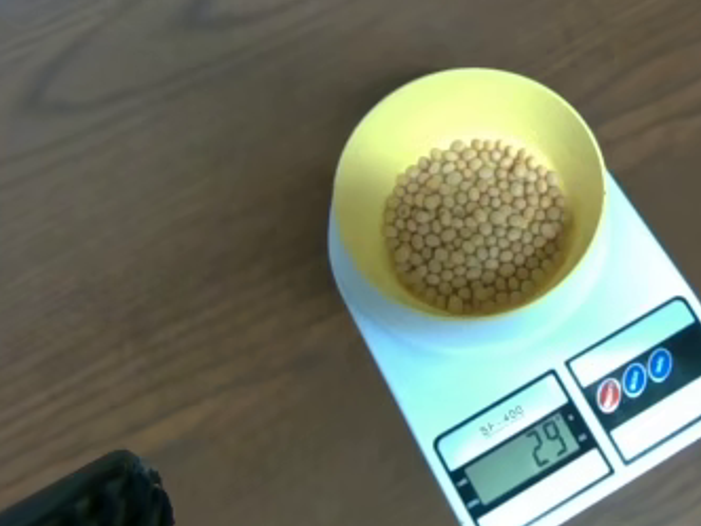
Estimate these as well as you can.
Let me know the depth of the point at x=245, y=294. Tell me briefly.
From where the picture was taken, the point at x=245, y=294 is about 39.8 cm away.
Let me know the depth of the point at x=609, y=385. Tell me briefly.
From where the picture was taken, the point at x=609, y=385 is about 31.2 cm away.
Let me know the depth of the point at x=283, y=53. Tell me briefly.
From where the picture was taken, the point at x=283, y=53 is about 44.7 cm away.
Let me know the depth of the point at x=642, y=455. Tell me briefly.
From where the picture was taken, the point at x=642, y=455 is about 30.3 cm away.
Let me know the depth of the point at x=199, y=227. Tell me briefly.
From where the picture was taken, the point at x=199, y=227 is about 42.0 cm away.
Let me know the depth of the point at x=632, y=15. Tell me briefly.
From where the picture was taken, the point at x=632, y=15 is about 39.5 cm away.
